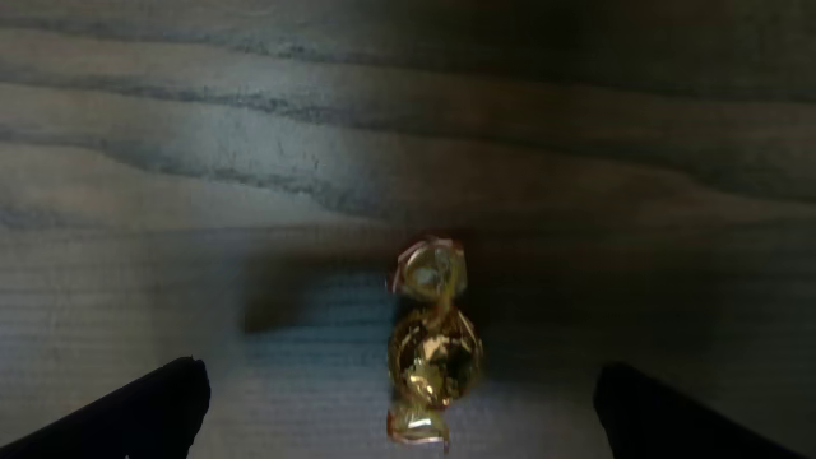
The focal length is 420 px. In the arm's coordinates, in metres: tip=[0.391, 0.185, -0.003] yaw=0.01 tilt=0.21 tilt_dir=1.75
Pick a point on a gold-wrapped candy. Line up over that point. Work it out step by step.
Gold-wrapped candy: pixel (434, 344)
Where the gripper would land: (407, 361)
Error right in the image ≈ 0.006 m
Error up in the image ≈ 0.006 m
Image right, in the arm's axes = (cos(yaw), sin(yaw)) = (cos(0.01), sin(0.01)) = (1.000, 0.010)
Image up, in the arm's axes = (-sin(yaw), cos(yaw)) = (-0.010, 1.000)
Move = error right × image right + error up × image up = 0.006 × (1.000, 0.010) + 0.006 × (-0.010, 1.000) = (0.006, 0.006) m
New position = tip + move = (0.391, 0.185) + (0.006, 0.006) = (0.397, 0.191) m
Length of the move = √(0.006² + 0.006²) = 0.008 m
Lined up already (within 0.02 m)? 0.008 < 0.02, so yes
